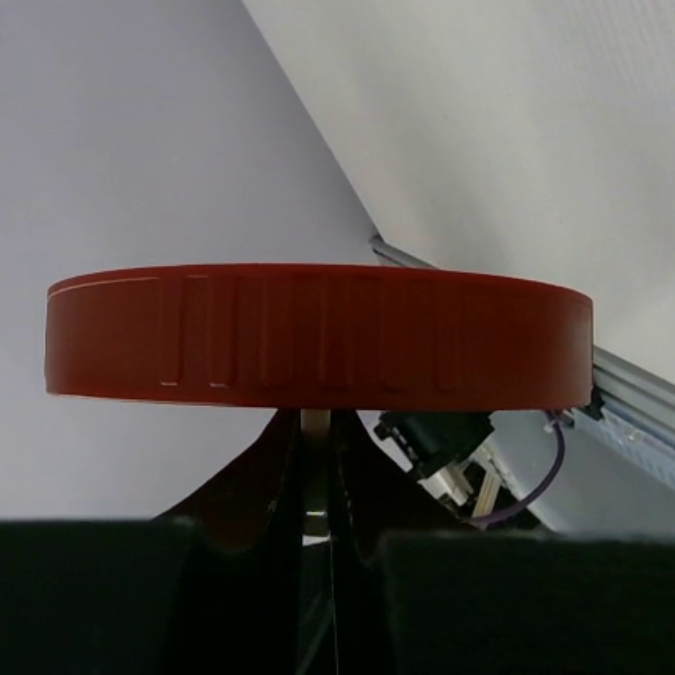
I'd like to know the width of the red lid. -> Maybe 0.8 inches.
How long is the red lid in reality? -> 3.9 inches end to end.
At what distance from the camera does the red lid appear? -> Roughly 3.3 inches from the viewpoint.
